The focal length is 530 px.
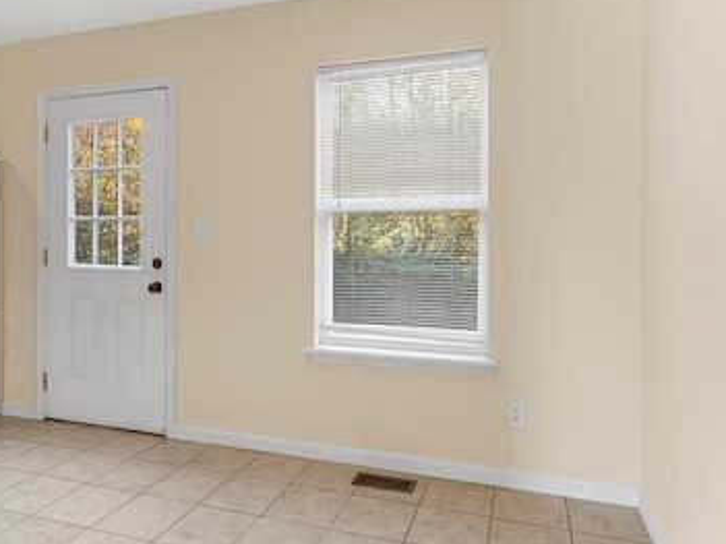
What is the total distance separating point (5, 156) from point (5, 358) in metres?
1.39

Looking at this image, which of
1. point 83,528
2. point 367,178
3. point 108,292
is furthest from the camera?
point 108,292

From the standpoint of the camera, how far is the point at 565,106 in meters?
2.44

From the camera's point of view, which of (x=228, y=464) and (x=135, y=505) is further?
(x=228, y=464)

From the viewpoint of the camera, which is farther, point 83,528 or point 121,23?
point 121,23

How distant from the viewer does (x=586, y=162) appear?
2.43 meters

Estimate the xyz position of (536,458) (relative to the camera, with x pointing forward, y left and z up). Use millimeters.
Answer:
(2635, -825, -872)

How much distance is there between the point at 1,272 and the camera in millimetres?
3626

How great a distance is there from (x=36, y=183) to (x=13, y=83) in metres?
0.71

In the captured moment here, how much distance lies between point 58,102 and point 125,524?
263cm

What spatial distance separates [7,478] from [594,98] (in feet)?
11.1

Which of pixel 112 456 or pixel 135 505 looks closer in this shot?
pixel 135 505

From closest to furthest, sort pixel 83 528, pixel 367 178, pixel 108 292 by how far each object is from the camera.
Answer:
pixel 83 528 → pixel 367 178 → pixel 108 292

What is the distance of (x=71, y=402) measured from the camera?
3.51m

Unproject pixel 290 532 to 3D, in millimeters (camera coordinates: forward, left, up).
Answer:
(2279, 301, -1059)

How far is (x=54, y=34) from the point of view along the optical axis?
3.32m

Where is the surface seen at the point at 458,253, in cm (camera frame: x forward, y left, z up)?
(273, -48, 11)

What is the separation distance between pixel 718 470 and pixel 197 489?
215 cm

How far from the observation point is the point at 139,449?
10.2ft

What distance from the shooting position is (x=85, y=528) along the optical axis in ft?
7.53

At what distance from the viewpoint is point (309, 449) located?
3.00 m

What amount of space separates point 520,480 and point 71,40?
372 cm

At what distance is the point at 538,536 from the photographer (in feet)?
7.47
